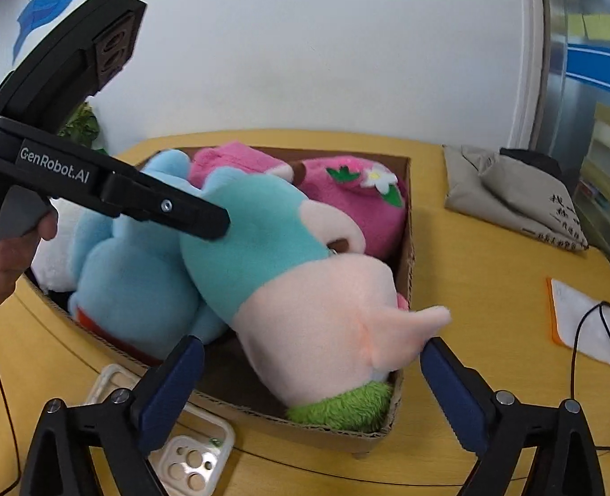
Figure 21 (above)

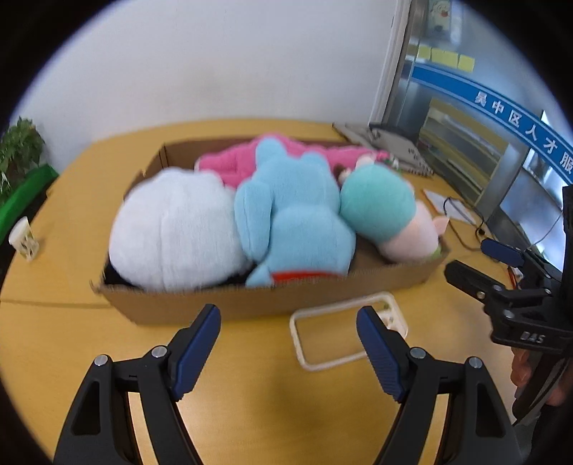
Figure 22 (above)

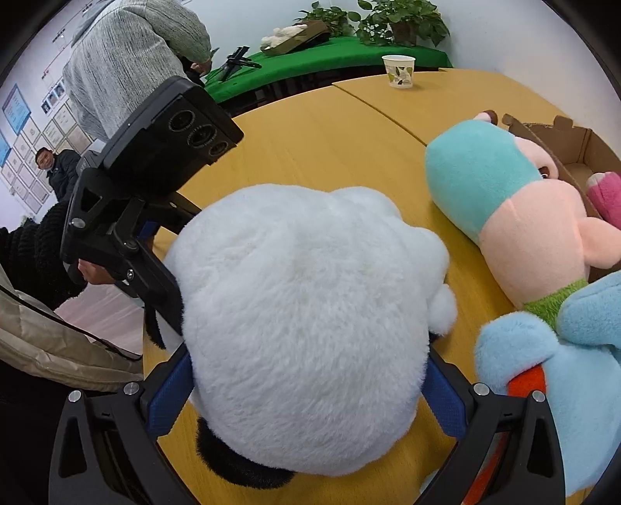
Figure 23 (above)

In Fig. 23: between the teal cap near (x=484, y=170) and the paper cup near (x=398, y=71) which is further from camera The paper cup
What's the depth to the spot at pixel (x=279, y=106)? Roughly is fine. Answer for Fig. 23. 387 mm
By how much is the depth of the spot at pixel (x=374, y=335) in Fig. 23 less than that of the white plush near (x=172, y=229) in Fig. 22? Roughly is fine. 91 mm
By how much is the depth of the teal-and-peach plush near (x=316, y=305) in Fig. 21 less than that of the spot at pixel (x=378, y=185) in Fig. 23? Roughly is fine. 77 mm
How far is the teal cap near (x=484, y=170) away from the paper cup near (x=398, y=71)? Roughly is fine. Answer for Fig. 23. 395 mm
